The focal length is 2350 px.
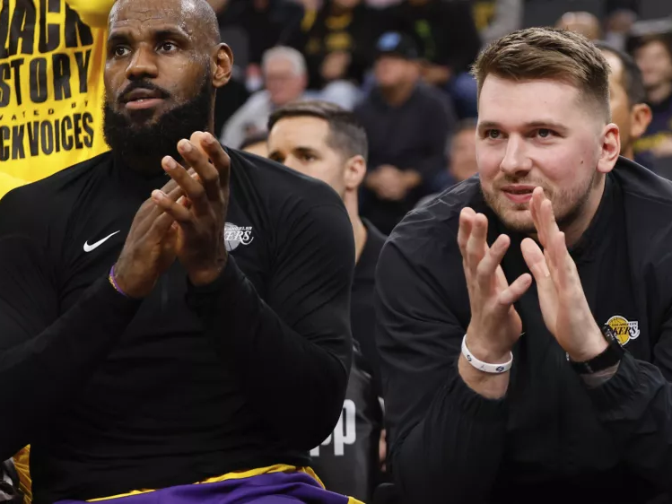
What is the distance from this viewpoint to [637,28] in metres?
19.2

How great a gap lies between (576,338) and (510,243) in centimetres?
45

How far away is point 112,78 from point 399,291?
35.2 inches

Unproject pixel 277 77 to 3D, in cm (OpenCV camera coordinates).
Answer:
(-44, -132, 1780)

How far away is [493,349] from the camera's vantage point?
16.1 feet

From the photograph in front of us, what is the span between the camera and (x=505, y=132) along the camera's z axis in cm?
532

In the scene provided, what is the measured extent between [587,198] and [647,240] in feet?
0.65

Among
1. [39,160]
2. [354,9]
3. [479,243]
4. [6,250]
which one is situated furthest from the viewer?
[354,9]

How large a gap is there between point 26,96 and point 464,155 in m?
7.97

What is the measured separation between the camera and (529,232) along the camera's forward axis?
17.5 feet

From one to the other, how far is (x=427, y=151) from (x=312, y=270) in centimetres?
1115

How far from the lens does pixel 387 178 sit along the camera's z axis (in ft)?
53.1

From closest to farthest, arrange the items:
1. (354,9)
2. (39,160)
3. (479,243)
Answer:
(479,243), (39,160), (354,9)

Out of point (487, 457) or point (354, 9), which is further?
point (354, 9)

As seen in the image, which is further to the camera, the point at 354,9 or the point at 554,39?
the point at 354,9

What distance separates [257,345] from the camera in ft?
17.0

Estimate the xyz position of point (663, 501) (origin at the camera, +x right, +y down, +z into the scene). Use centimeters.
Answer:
(77, 59, 553)

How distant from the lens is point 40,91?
24.5 feet

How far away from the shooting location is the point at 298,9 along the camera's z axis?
2033cm

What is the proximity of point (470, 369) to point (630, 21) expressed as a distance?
49.8 ft

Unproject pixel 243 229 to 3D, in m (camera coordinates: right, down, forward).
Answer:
(-0.23, -0.06, 5.75)

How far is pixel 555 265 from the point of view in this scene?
485 centimetres

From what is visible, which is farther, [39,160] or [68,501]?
[39,160]
